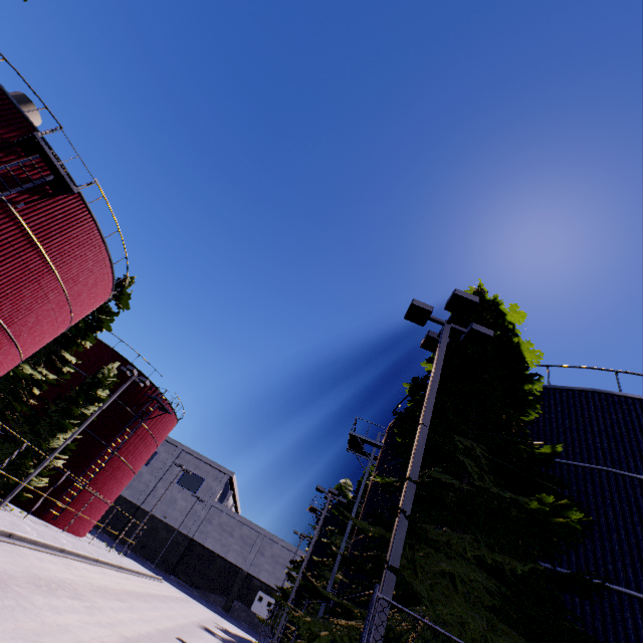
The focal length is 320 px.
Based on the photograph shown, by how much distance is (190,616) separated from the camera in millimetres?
23766

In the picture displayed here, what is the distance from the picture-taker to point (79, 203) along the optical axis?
54.0 feet

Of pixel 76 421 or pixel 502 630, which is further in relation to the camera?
pixel 76 421

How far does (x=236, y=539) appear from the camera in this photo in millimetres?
51000

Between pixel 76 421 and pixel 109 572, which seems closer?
pixel 109 572

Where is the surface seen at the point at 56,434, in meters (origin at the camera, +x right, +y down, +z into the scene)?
(-18.59, 7.94, 22.58)

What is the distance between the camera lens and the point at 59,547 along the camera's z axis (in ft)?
55.3

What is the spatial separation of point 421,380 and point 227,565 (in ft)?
194

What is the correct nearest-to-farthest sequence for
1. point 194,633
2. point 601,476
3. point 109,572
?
point 601,476 → point 194,633 → point 109,572

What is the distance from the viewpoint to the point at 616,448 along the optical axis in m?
10.0

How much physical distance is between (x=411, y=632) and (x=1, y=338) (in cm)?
2036

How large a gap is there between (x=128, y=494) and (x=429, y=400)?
205 ft

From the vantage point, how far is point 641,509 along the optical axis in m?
8.74

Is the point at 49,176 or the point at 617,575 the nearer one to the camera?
the point at 617,575

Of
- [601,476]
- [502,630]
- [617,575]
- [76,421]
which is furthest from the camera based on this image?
[76,421]

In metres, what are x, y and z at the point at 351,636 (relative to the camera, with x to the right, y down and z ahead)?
(0.55, 5.89, 6.01)

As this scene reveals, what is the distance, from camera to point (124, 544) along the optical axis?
48469 millimetres

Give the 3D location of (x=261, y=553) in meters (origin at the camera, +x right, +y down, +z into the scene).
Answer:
(-9.35, 36.24, 50.31)

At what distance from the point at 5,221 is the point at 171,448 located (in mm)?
53818

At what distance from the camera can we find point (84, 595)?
1255cm

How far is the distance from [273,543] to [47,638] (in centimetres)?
5226

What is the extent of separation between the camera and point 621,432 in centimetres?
1034

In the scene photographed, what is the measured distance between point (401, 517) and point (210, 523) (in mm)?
57661
